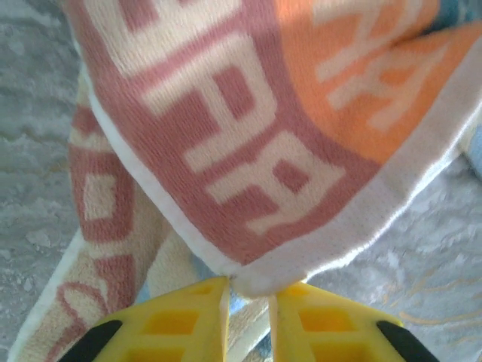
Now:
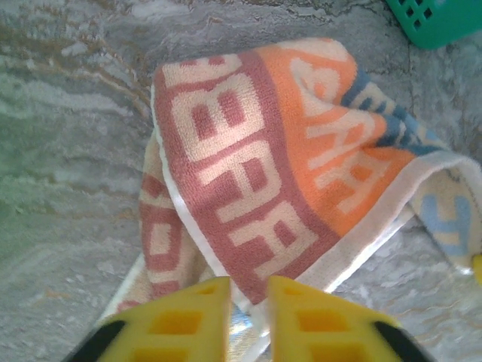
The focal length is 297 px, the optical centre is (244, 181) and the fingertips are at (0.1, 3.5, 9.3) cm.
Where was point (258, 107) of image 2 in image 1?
out of view
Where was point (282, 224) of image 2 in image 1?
[286, 164]
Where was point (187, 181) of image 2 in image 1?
[124, 110]
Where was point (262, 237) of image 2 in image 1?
[257, 187]
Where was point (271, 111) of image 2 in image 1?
out of view
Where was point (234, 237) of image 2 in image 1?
[214, 191]
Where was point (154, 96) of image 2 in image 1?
out of view
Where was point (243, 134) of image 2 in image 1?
[208, 22]
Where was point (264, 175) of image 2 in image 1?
[250, 93]
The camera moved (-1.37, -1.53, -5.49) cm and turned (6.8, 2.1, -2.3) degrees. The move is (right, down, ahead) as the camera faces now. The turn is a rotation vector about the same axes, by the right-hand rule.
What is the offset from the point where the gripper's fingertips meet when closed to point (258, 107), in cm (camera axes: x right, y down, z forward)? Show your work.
In image 1: out of view, so can't triangulate
Depth by eye ≈ 14.2 cm
Right of the camera = (x - centre x) × depth / focal length = (258 - 244) × 14.2 / 297 = 0.7 cm
Down from the camera = (y - centre y) × depth / focal length = (107 - 181) × 14.2 / 297 = -3.5 cm
Offset = (right, down, depth) - fingertips = (0.7, -3.5, 14.2) - (0.1, 3.5, 9.3) = (0.6, -7.0, 4.9) cm
Is that point where the fingertips would close? no
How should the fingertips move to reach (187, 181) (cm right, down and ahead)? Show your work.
In image 1: (124, 110)
Lens distortion: small
Without the rotation = (124, 110) rotated by (-6.8, -2.1, 2.3) degrees = (116, 141)
Shift in x = 116 - 187 = -71 px
Pixels from centre = 116 - 244 = -128 px
Depth = (focal length × move right - pixels from centre × move ahead) / shift = (297 × (-1.37) - (-128) × (-5.49)) / (-71) = (-406.89 - 702.72) / (-71) = -1109.61 / (-71) = 15.6 cm
Right of the camera = (x - centre x) × depth / focal length = (187 - 244) × 15.6 / 297 = -3.0 cm
Down from the camera = (y - centre y) × depth / focal length = (181 - 181) × 15.6 / 297 = 0.0 cm
Offset = (right, down, depth) - fingertips = (-3.0, 0.0, 15.6) - (0.1, 3.5, 9.3) = (-3.1, -3.5, 6.3) cm
Is that point where the fingertips would close? no
